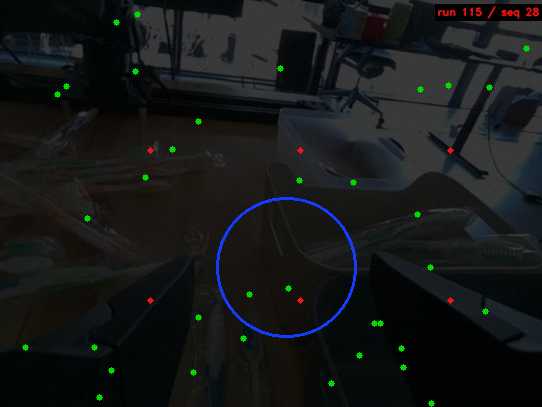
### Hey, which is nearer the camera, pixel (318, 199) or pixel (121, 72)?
pixel (318, 199)

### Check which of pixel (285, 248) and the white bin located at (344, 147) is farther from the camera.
white bin located at (344, 147)

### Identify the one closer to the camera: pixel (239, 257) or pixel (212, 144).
pixel (239, 257)

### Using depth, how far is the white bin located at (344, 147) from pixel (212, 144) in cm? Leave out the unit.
19.0

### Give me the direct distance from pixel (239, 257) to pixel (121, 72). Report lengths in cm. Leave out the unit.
36.3

